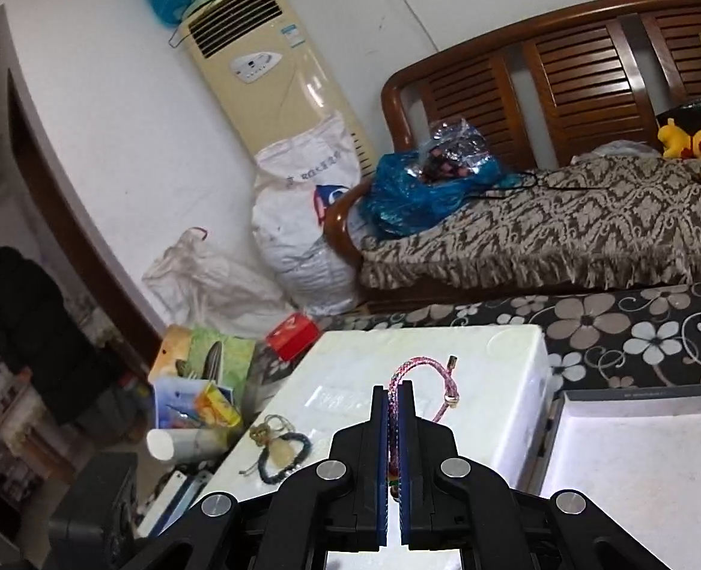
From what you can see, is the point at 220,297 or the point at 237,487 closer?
the point at 237,487

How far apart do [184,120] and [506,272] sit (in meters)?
1.45

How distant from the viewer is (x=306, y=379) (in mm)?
429

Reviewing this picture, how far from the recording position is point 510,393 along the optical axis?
25.5cm

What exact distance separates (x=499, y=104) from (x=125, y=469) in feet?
4.58

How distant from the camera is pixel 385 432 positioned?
0.294 ft

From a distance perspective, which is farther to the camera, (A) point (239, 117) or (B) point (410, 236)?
(A) point (239, 117)

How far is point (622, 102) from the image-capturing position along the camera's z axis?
0.83 meters

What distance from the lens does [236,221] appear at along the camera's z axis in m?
1.57

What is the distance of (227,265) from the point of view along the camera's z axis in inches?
49.21

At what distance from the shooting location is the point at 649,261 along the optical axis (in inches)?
21.67

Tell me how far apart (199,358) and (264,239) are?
609mm

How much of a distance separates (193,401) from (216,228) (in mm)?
1070

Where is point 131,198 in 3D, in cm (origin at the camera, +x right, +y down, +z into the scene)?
(-87.1, -34.8, 124.7)

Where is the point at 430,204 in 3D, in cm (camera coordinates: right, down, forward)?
(25.7, -26.5, 116.4)

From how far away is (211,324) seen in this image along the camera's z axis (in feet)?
4.44

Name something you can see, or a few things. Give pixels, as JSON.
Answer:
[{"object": "pink cord bracelet", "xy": [424, 375]}]

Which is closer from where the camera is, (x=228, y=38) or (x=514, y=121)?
(x=514, y=121)
